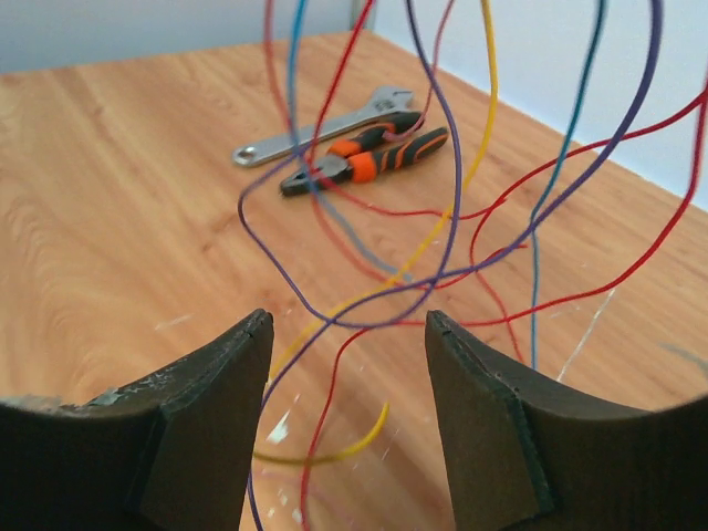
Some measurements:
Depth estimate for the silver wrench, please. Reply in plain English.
The distance from the camera to the silver wrench comes out to 19.2in.

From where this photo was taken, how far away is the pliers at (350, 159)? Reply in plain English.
The camera sees the pliers at (350, 159) at a depth of 14.9in.

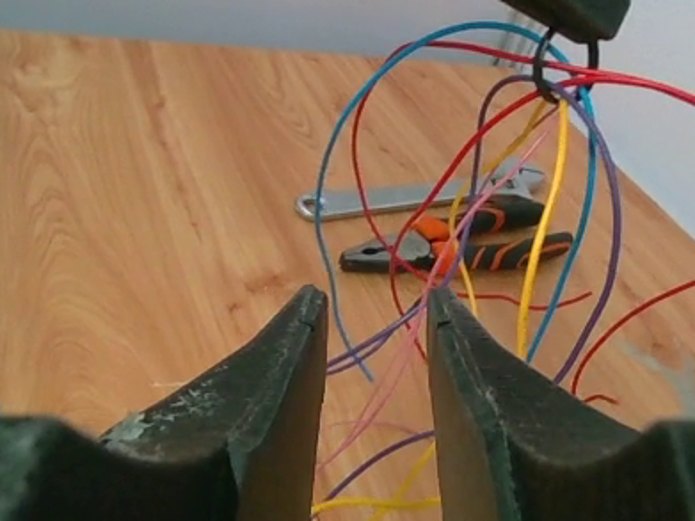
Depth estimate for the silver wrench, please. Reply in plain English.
The distance from the camera to the silver wrench comes out to 21.3in.

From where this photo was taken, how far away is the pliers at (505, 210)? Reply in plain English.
The camera sees the pliers at (505, 210) at a depth of 21.6in.

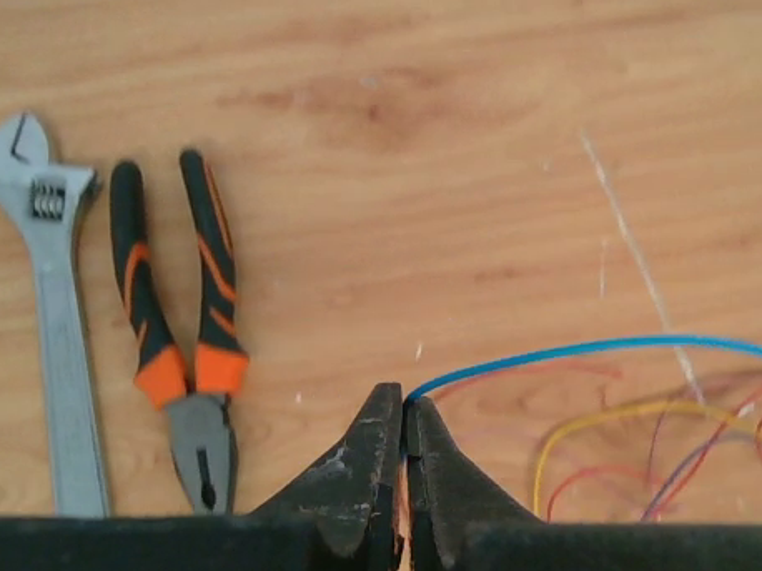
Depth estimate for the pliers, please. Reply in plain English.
The distance from the camera to the pliers comes out to 12.0in.

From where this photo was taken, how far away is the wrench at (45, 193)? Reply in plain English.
The camera sees the wrench at a depth of 13.4in.

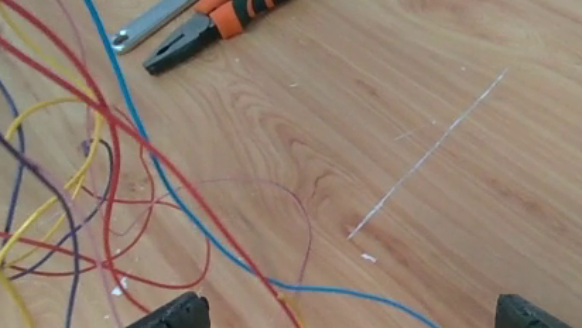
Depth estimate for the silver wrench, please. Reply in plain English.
The distance from the camera to the silver wrench comes out to 19.0in.

